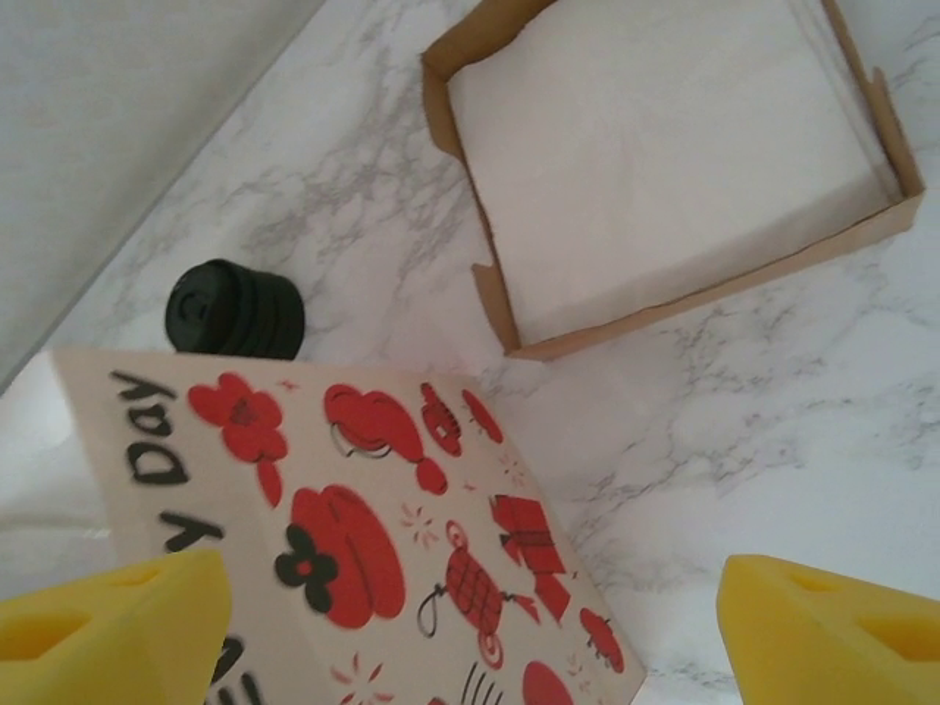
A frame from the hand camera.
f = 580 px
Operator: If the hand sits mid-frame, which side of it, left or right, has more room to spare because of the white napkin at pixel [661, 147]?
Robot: left
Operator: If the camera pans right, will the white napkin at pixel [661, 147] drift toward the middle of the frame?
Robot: yes
